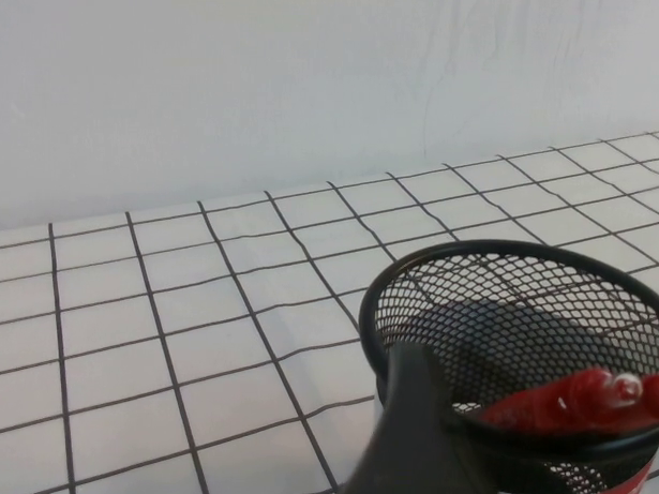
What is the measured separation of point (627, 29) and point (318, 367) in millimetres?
383

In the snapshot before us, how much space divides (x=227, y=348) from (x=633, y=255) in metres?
0.252

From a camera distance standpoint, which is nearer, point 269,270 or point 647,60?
point 269,270

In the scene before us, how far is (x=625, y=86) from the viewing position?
0.541 metres

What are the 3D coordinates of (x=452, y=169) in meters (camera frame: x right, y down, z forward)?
(0.095, -0.060, 0.506)

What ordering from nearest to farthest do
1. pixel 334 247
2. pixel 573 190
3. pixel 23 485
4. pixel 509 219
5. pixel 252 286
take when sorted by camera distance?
pixel 23 485 < pixel 252 286 < pixel 334 247 < pixel 509 219 < pixel 573 190

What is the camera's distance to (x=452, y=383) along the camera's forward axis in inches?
9.67

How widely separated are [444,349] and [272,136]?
0.869ft

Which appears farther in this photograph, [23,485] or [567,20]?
[567,20]

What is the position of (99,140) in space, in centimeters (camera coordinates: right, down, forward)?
(-14.9, -6.9, 42.2)

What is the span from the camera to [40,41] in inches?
14.99

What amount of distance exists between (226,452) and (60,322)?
13.2cm

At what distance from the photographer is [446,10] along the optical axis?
45.4 cm

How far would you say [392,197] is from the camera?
1.536ft

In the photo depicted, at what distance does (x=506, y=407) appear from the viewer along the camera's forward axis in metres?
0.152

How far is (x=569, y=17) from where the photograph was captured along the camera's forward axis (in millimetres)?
490

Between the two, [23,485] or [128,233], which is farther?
[128,233]

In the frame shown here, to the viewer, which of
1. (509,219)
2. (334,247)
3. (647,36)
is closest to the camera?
(334,247)

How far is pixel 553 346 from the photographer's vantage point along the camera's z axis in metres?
0.228

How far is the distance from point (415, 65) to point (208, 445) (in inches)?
12.24

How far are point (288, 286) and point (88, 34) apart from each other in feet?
0.627

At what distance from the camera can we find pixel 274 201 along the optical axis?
1.511 ft

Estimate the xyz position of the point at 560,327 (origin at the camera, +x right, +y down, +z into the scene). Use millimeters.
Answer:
(79, 27, 223)
